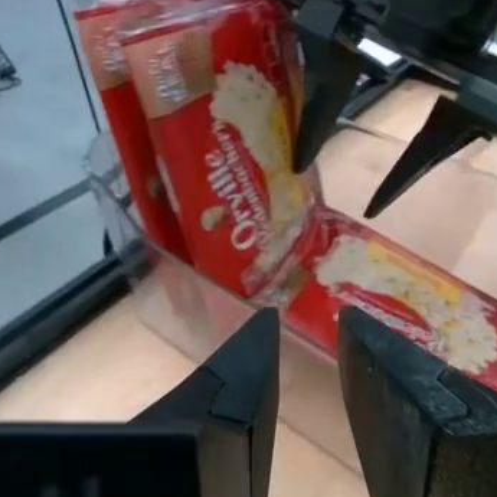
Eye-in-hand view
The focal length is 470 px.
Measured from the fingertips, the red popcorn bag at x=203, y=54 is 14.1 cm away.
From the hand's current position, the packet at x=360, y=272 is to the right.
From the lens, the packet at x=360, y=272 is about 28.2 cm away.
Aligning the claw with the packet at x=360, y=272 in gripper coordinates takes 4.5 cm right and 5.3 cm down.
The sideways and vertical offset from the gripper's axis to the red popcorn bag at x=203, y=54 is 3.8 cm left and 6.7 cm up.
